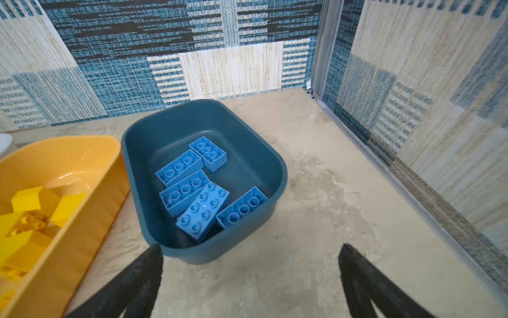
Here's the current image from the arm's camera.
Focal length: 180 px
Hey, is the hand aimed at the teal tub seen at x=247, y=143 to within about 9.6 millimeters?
No
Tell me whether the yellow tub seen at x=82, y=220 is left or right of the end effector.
The yellow tub seen at x=82, y=220? left.
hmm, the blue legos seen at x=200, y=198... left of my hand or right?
Confirmed: left.
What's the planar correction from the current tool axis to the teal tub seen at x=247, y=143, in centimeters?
To line the gripper up with the teal tub seen at x=247, y=143 in its own frame, it should move 0.2 centimeters to the left and 2.0 centimeters down.
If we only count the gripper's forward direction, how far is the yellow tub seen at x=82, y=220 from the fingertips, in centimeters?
Roughly 7.7 centimeters ahead of the tips.
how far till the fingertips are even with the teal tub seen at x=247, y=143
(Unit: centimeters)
19.5 centimeters along the approach axis.
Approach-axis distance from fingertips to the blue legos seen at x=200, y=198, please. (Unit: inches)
Roughly 4.4 inches.
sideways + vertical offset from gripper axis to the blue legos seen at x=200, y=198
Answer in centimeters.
Aligning the claw with the blue legos seen at x=200, y=198 in the gripper frame takes 5.9 centimeters to the left and 5.2 centimeters down.
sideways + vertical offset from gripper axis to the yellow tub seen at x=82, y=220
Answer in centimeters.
Go 17.3 centimeters to the left and 5.0 centimeters down.
